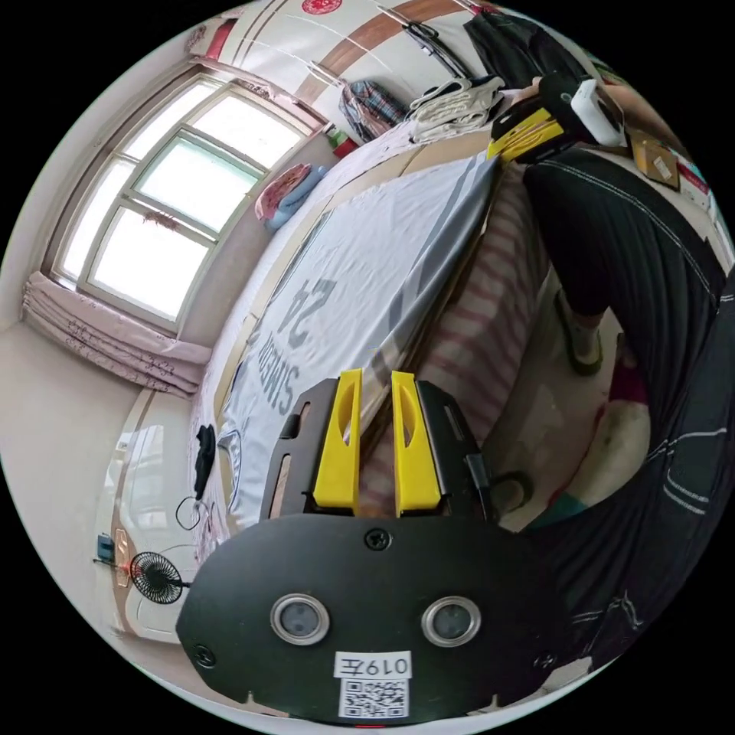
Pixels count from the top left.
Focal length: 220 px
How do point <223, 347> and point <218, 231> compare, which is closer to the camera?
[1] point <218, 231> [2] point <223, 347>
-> 2
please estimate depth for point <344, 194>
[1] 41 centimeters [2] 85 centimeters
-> 2
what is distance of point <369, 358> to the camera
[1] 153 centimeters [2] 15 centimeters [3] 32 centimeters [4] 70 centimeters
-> 3
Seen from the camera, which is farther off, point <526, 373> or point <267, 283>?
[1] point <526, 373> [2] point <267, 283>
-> 2
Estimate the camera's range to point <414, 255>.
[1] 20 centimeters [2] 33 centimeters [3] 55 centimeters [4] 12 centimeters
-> 2
